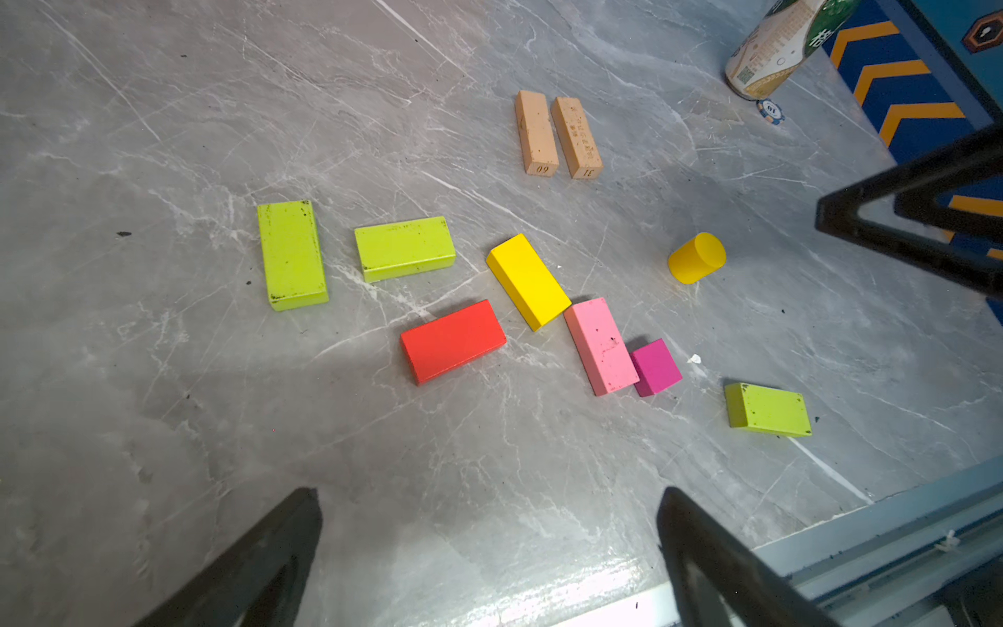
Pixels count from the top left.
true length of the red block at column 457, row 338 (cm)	6.0
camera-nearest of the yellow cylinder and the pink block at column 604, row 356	pink block
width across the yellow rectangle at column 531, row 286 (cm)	3.3
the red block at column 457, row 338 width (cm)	3.0
